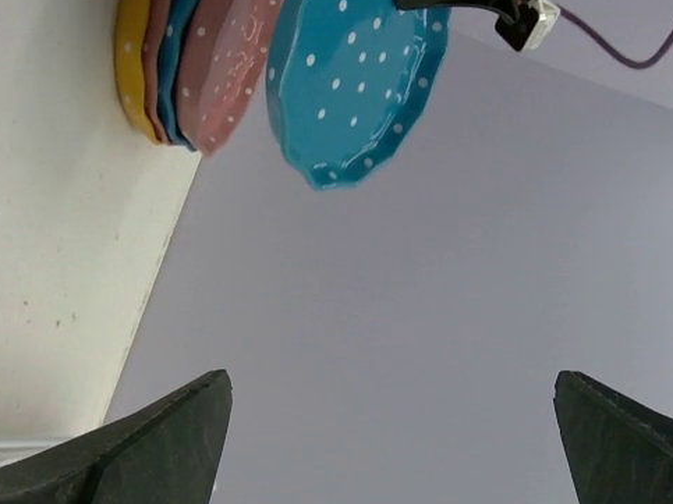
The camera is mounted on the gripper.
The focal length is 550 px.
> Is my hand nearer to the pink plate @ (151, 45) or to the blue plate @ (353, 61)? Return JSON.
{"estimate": "blue plate"}
